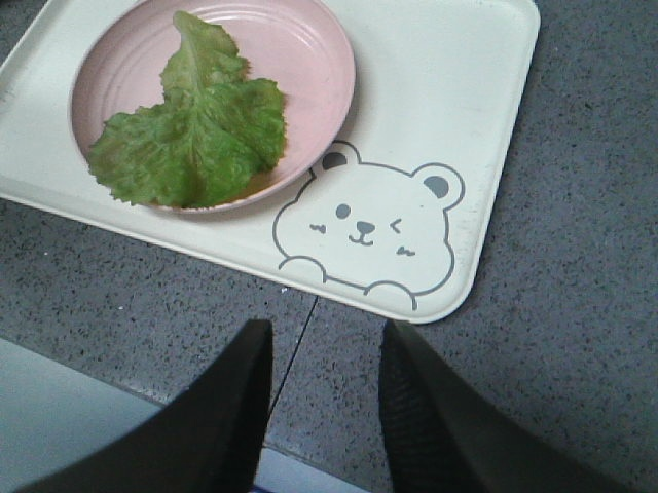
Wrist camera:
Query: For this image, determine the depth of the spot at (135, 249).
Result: 33.4 cm.
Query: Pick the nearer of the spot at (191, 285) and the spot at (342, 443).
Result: The spot at (342, 443).
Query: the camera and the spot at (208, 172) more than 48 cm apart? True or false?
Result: False.
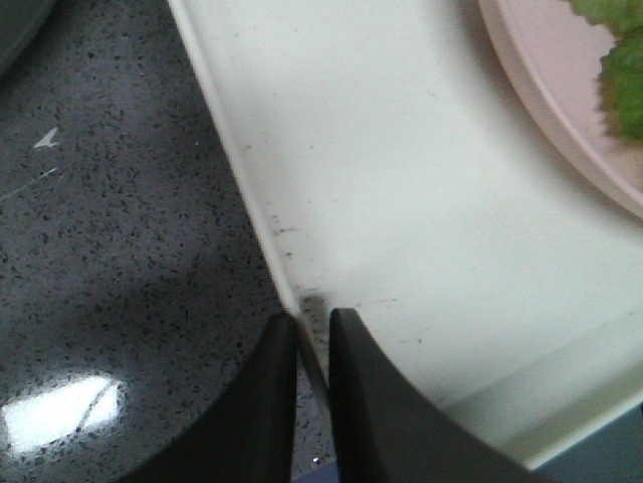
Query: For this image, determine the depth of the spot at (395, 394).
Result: 8.1 cm.
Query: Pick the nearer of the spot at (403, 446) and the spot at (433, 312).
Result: The spot at (403, 446).
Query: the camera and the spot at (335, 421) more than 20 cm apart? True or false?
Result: False.
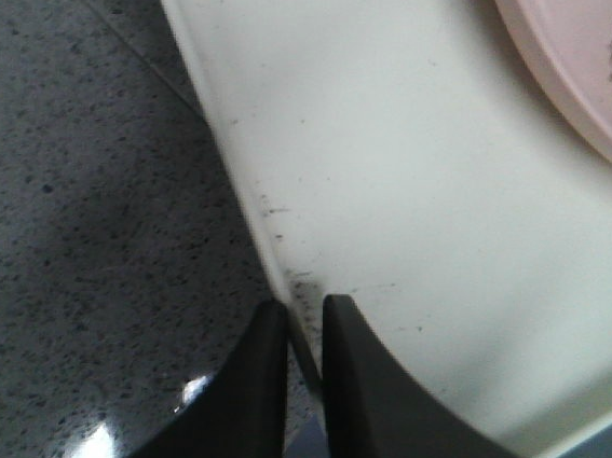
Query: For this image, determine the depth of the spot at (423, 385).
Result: 15.0 cm.
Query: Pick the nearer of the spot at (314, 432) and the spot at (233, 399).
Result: The spot at (233, 399).
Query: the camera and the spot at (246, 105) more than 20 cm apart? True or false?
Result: False.
